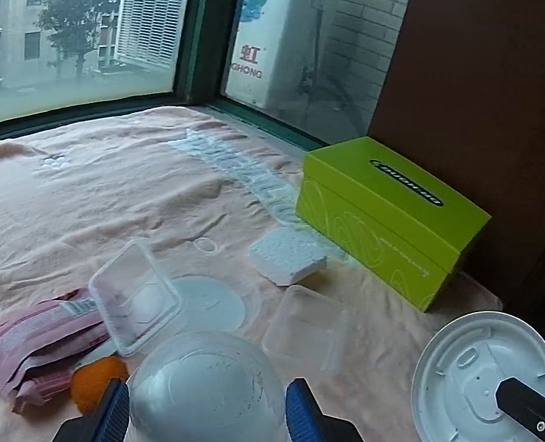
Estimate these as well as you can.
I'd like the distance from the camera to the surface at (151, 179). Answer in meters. Roughly 0.472m from the viewpoint.
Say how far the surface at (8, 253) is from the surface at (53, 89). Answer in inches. Around 17.2in.
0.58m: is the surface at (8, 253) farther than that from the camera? No
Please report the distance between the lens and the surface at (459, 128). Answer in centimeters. Close to 44.6cm.
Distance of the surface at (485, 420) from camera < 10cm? No
